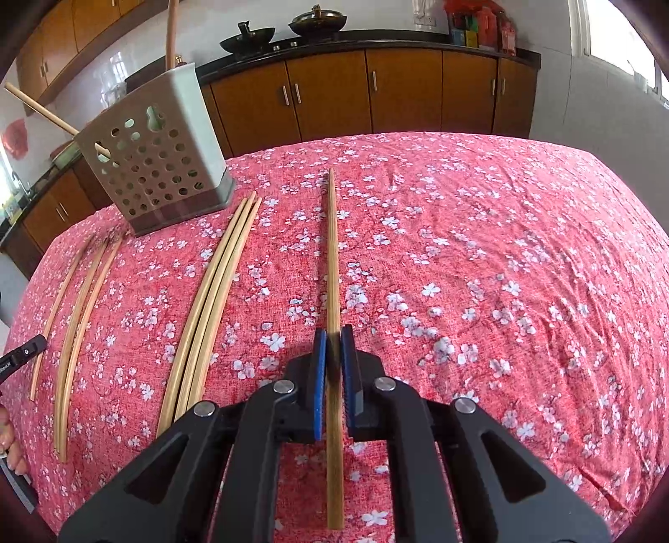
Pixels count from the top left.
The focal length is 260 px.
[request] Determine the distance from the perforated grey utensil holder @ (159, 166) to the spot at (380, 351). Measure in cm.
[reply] around 23.1 centimeters
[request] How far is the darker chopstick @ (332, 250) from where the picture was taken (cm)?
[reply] around 16.7 centimeters
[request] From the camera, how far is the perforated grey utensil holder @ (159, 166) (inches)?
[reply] around 7.0 inches
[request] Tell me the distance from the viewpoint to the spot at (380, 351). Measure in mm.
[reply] around 124 millimeters
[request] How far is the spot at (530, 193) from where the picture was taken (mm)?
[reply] around 196 millimeters
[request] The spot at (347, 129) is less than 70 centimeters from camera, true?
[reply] nope
